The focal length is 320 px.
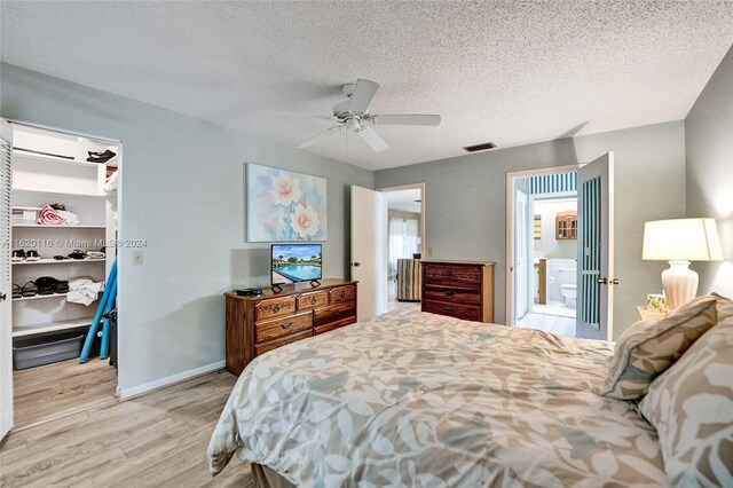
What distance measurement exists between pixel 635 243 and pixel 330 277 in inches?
137

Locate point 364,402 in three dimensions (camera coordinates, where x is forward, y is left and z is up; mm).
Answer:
(1196, 6, -593)

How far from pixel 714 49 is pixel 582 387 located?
7.30 feet

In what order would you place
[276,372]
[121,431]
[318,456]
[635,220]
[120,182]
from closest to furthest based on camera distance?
[318,456] → [276,372] → [121,431] → [120,182] → [635,220]

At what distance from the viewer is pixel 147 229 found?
2.73 meters

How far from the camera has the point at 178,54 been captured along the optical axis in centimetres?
199

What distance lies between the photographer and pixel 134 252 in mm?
2656

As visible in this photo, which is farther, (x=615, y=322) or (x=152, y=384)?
(x=615, y=322)

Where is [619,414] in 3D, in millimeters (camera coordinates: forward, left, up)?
(1077, -850, -572)

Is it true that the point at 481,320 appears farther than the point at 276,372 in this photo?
Yes

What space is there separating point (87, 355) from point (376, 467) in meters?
3.82

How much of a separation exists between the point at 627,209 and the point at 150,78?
4.37 metres

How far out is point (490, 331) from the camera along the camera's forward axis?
6.84 feet

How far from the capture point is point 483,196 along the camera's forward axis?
4.19m

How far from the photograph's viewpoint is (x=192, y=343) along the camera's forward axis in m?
3.04

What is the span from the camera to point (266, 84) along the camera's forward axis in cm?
237

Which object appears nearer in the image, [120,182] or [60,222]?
[120,182]

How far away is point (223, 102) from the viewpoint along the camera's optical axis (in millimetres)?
2689

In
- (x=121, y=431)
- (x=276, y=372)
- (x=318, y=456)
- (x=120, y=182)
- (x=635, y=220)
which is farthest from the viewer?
(x=635, y=220)

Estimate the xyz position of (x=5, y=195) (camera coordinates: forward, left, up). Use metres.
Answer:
(2.08, 2.35, 0.32)

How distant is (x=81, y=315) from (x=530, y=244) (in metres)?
6.79

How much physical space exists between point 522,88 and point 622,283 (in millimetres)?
2285

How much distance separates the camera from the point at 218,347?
325cm
